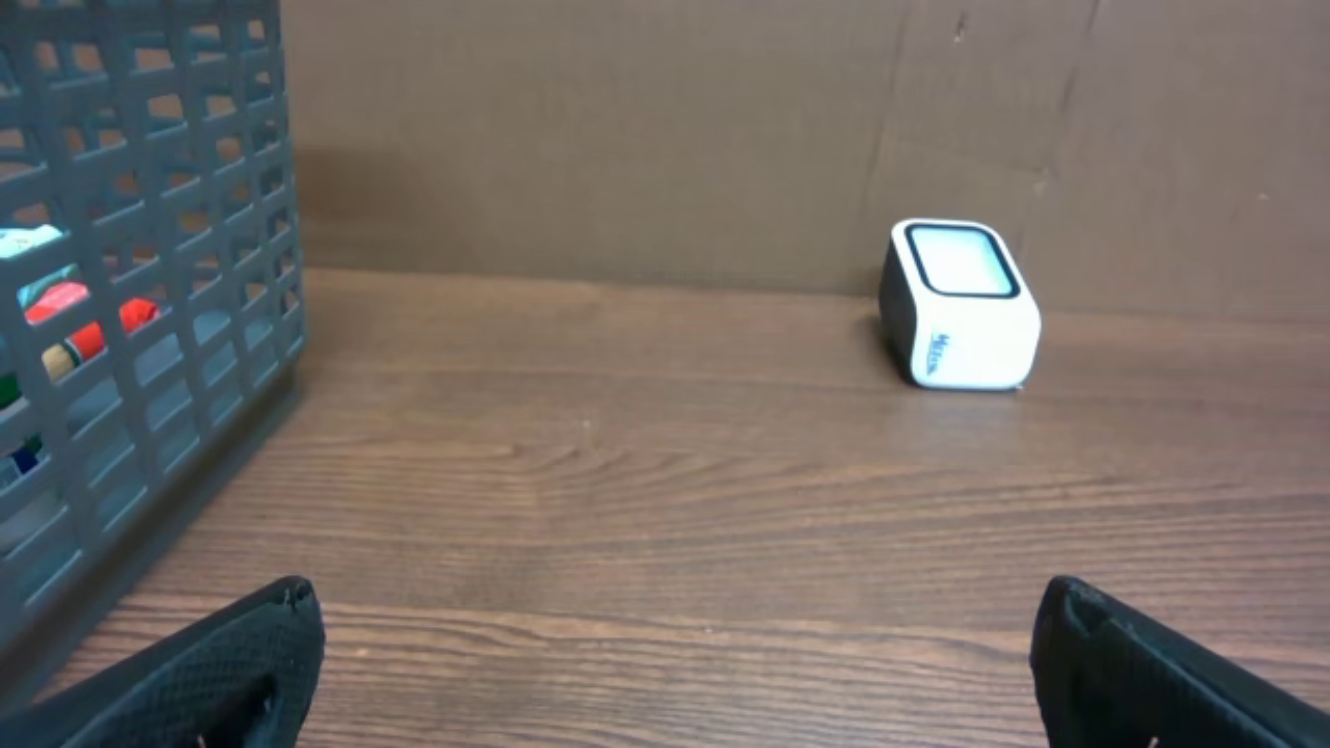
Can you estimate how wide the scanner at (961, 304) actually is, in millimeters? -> I'd estimate 109 mm.
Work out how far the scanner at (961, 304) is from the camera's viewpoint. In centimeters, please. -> It's roughly 45.8 cm from the lens.
